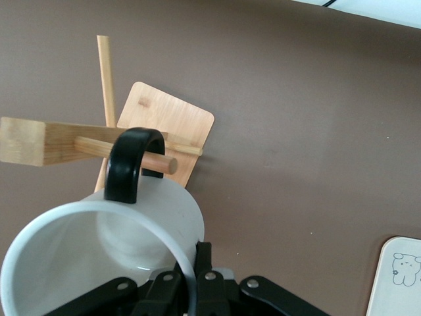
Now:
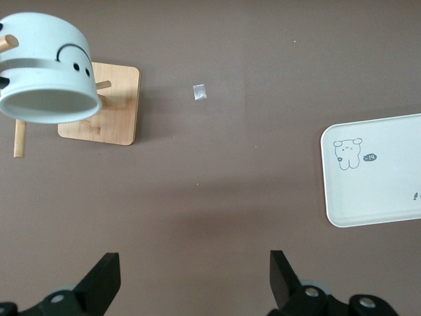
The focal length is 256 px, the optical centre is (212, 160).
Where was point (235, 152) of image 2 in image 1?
[288, 232]
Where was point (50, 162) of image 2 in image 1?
[86, 184]
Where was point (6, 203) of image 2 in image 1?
[23, 211]
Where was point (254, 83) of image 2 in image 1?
[332, 168]
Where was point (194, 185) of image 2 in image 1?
[234, 253]
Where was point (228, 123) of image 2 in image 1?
[291, 201]
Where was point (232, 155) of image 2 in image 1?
[284, 234]
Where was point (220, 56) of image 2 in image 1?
[305, 129]
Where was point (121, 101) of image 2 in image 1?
[185, 144]
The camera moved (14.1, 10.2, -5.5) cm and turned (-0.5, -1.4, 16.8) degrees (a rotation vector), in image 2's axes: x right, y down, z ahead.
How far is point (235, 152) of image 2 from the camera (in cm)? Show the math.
Same point in image 1: (288, 232)
Lens distortion: small
Without the rotation = (288, 232) rotated by (0.5, 1.4, -16.8) degrees = (312, 204)
Shift in x = 312 - 235 = 77 px
Pixels from centre = 312 - 212 = 100 px
Depth = (focal length × move right - pixels from centre × move ahead) / shift = (256 × 14.1 - 100 × (-5.5)) / 77 = (3609.6 - (-550)) / 77 = 4159.6 / 77 = 54.0 cm
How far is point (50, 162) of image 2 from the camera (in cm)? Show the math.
Same point in image 1: (86, 184)
Lens distortion: small
Without the rotation = (86, 184) rotated by (0.5, 1.4, -16.8) degrees = (106, 216)
Shift in x = 106 - 50 = 56 px
Pixels from centre = 106 - 212 = -106 px
Depth = (focal length × move right - pixels from centre × move ahead) / shift = (256 × 14.1 - (-106) × (-5.5)) / 56 = (3609.6 - 583) / 56 = 3026.6 / 56 = 54.0 cm
